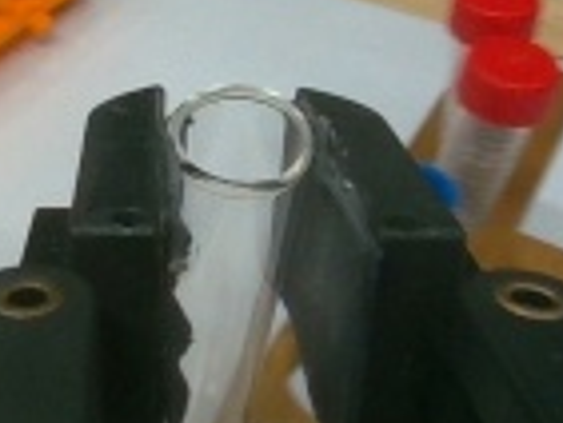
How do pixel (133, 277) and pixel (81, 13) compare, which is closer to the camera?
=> pixel (133, 277)
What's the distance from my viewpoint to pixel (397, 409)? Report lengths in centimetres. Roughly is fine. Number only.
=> 8
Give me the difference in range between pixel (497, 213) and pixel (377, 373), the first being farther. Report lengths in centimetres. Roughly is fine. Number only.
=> 15
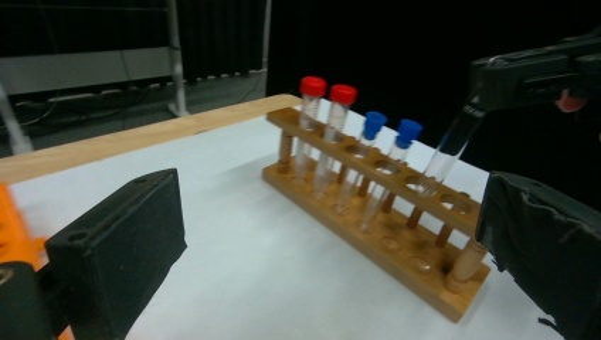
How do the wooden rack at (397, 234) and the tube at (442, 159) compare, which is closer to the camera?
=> tube
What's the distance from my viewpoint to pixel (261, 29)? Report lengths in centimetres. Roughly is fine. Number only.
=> 245
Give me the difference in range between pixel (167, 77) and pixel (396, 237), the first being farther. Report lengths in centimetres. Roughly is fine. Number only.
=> 181
